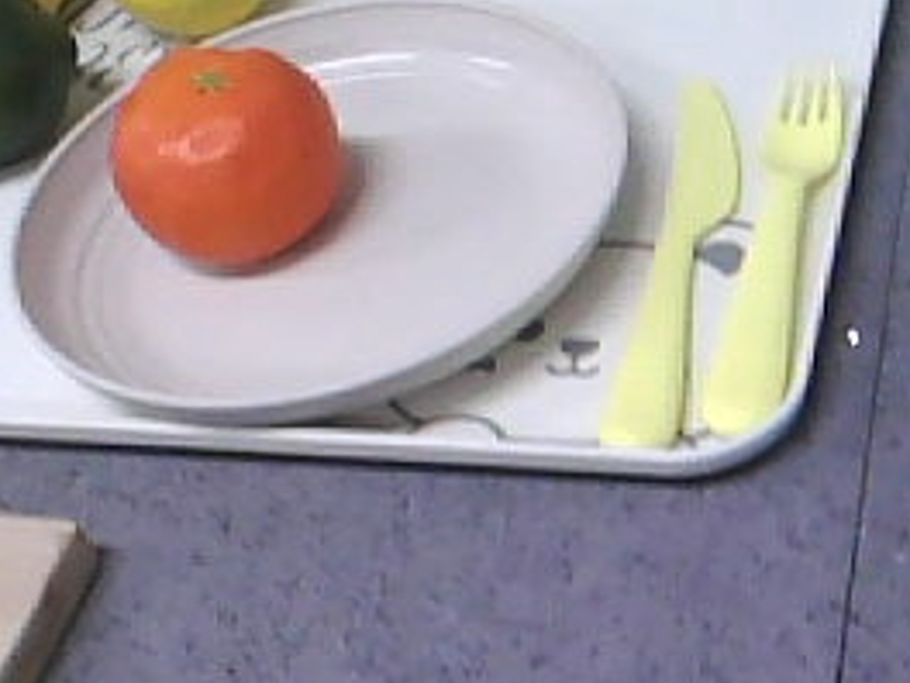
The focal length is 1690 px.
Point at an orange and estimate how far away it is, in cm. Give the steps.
Pixel: (225, 153)
Opposite edges: (112, 158), (342, 158)
Apparent size = 342 − 112 = 230 px
True size ≈ 7.0 cm
Distance = focal length × true size / apparent size = 1690 × 7.0 / 230 = 51.4 cm
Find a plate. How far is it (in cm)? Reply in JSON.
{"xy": [487, 125], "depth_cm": 57.7}
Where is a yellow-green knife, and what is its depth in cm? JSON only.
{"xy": [649, 401], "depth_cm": 47.2}
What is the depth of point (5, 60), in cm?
57.6
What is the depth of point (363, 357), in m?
0.51
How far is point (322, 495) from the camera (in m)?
0.48
